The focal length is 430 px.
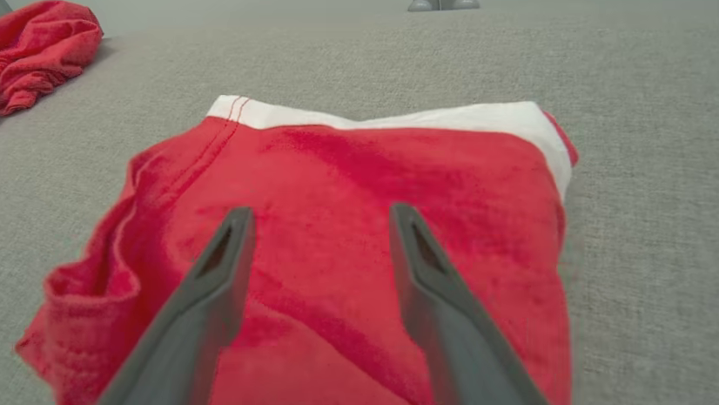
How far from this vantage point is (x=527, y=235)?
0.134 metres

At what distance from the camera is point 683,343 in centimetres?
15.0

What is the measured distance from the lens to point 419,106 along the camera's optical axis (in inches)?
9.87

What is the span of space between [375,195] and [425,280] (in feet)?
0.239

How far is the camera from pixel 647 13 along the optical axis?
287 millimetres

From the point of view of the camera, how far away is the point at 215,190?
0.167m

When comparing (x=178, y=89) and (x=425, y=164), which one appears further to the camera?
(x=178, y=89)

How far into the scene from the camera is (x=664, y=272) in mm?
166

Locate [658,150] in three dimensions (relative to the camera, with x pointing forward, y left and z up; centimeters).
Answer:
(20.2, -13.1, 2.3)

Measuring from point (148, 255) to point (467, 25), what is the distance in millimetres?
274

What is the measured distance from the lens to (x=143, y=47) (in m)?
0.420

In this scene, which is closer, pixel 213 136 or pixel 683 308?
pixel 683 308

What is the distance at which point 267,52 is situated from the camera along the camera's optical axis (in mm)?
343

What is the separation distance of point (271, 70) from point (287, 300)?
0.226 m

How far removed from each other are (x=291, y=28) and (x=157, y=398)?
14.29 inches

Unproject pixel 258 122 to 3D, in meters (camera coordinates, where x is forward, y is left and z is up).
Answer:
(0.191, 0.046, 0.037)

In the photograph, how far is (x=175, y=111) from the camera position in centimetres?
30.4

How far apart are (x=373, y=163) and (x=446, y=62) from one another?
15.3 cm

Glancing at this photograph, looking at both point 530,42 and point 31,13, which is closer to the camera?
point 530,42

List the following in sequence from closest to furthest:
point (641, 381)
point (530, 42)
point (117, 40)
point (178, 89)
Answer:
1. point (641, 381)
2. point (530, 42)
3. point (178, 89)
4. point (117, 40)

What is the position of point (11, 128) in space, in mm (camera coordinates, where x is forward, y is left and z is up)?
(351, 318, 67)

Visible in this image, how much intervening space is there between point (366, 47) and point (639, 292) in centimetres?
23.1

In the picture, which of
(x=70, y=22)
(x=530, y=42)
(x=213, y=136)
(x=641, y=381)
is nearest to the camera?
(x=641, y=381)
